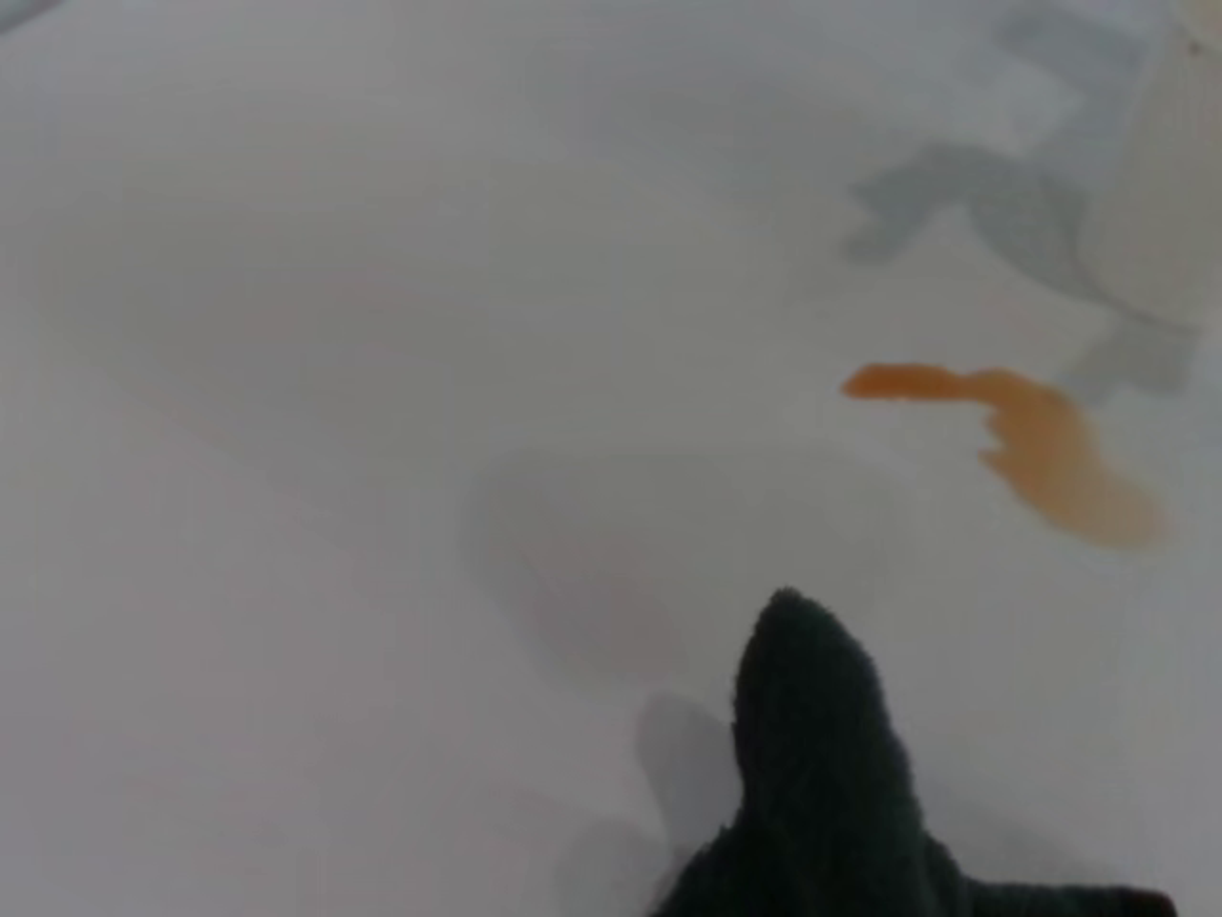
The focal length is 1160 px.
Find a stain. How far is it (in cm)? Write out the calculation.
Location: (1041, 434)
Opposite edges: (906, 363), (1160, 522)
Size in the image = sqrt((1160 - 906)**2 + (522 - 363)**2) = 300 px
True size ~ 7.4 cm
Distance = focal length * true size / size in the image = 1160 * 7.4 / 300 = 28.6 cm
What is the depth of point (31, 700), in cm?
22.2
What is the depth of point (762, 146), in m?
0.376
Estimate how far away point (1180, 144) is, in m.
0.298
